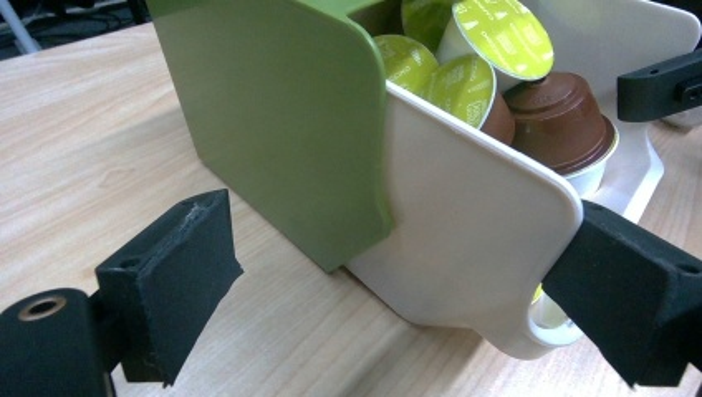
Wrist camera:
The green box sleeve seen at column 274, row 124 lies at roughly 5.6 inches from the camera.
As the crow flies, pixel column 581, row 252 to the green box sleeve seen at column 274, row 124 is 4.3 inches.
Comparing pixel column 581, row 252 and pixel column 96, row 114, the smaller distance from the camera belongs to pixel column 581, row 252.
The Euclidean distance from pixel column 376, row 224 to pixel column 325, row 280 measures 2.7 inches.
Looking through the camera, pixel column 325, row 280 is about 7.2 inches away.
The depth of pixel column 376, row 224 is 5.0 inches.
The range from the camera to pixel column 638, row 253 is 2.5 inches.
